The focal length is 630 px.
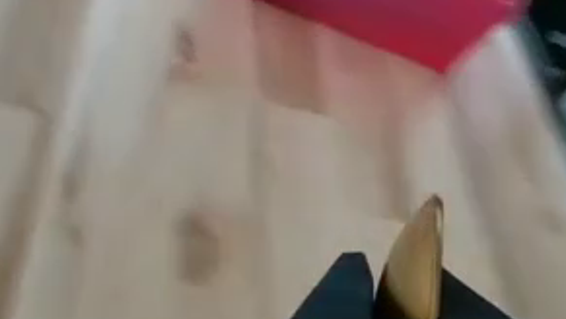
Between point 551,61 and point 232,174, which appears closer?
point 232,174

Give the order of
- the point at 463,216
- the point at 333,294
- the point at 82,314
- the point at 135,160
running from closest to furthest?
the point at 333,294 → the point at 82,314 → the point at 135,160 → the point at 463,216

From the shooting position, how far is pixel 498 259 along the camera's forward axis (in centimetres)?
32.6

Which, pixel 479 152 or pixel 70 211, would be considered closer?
pixel 70 211

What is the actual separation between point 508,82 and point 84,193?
31.4cm

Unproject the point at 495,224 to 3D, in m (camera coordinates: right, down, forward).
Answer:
(0.119, 0.036, 0.343)

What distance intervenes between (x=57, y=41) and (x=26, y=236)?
111 millimetres

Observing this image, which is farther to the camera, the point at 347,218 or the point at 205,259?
the point at 347,218

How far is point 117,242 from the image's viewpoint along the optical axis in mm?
254

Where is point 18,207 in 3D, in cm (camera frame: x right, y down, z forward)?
(-10.1, 1.8, 24.9)

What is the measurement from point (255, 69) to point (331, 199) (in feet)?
0.296

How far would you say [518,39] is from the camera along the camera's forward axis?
0.496 metres

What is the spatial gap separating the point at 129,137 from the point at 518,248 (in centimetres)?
21.2

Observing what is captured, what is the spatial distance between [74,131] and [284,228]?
0.333 ft

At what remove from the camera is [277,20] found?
391mm

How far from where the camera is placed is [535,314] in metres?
0.310

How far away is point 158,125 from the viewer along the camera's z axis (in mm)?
301

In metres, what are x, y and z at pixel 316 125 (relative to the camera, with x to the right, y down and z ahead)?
(0.018, -0.018, 0.341)

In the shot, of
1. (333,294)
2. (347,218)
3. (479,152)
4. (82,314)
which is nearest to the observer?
(333,294)

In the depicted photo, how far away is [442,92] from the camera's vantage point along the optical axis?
1.339 feet

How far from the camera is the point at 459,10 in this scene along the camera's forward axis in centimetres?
38.2

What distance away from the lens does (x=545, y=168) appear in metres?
0.395

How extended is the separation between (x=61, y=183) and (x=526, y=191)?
262 mm
